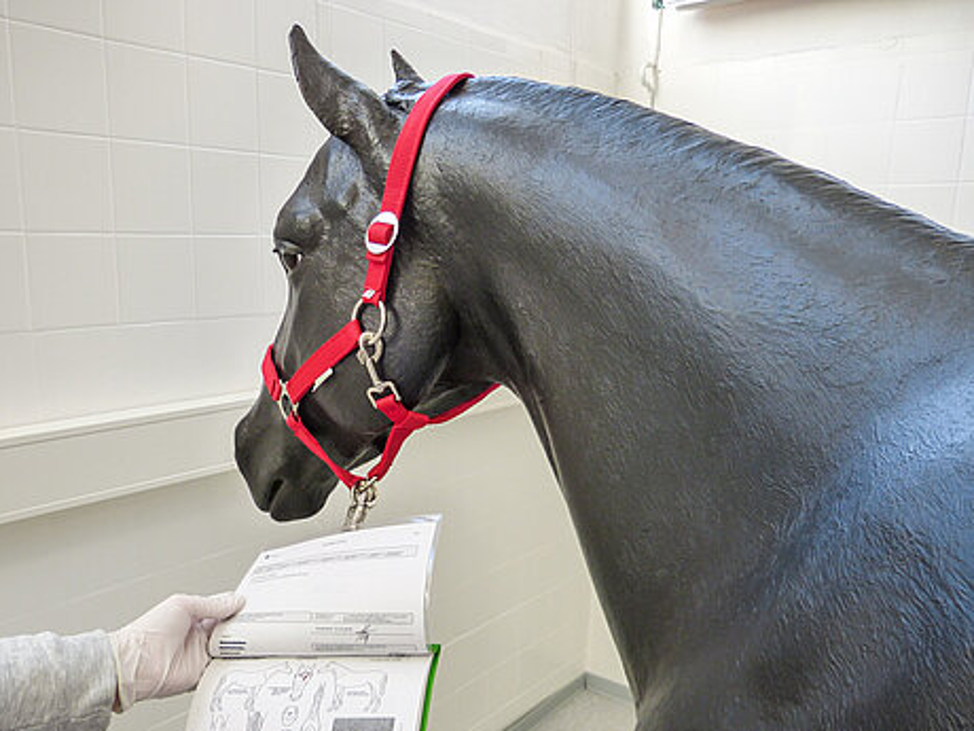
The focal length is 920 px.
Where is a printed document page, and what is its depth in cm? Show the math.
Position in the image: (337, 596)
Edge pixels: (212, 634), (430, 568)
Apparent size = √((430 - 212)² + (634 - 568)²) = 228 px
Physical size ≈ 18.5 cm
Depth = focal length × physical size / apparent size = 920 × 18.5 / 228 = 74.6 cm
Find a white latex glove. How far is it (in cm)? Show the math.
Position in the image: (168, 647)
Edge pixels: (115, 706), (229, 592)
Apparent size = √((229 - 115)² + (706 - 592)²) = 161 px
Physical size ≈ 14.4 cm
Depth = focal length × physical size / apparent size = 920 × 14.4 / 161 = 82.3 cm
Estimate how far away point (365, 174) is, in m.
0.710
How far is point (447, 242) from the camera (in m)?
0.671
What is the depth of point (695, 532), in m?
0.555
